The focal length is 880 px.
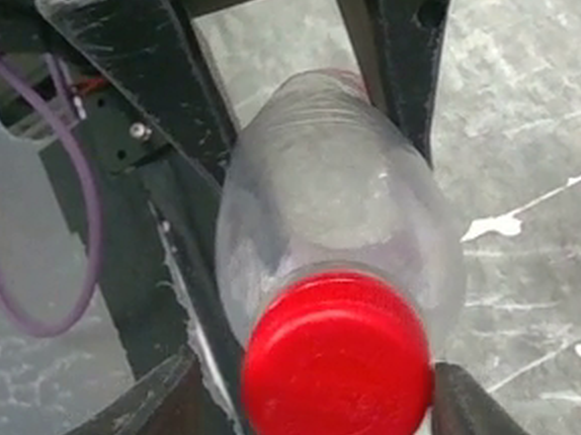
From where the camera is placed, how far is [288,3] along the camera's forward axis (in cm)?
56.2

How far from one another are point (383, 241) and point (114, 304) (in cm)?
42.0

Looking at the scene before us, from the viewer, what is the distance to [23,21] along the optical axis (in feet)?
1.613

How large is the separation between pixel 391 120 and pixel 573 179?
0.287 meters

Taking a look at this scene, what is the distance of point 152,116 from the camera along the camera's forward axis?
0.203 metres

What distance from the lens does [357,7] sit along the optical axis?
0.711 feet

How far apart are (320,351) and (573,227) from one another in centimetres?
36.5

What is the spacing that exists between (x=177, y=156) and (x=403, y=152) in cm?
38.2

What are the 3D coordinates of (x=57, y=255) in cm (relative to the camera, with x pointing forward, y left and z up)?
(59.7, 15.5, -2.6)

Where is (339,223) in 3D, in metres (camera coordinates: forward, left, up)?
(0.176, -0.010, -0.001)

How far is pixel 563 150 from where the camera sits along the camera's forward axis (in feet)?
1.572

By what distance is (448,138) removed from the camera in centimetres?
50.7

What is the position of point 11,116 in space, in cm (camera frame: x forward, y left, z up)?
(61.7, 18.9, 6.8)

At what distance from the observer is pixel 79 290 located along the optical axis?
0.587 metres

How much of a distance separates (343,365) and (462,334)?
14.22 inches

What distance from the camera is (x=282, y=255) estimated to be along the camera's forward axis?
0.573 feet

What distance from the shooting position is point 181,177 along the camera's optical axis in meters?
0.570

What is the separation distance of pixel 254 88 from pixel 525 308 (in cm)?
21.9
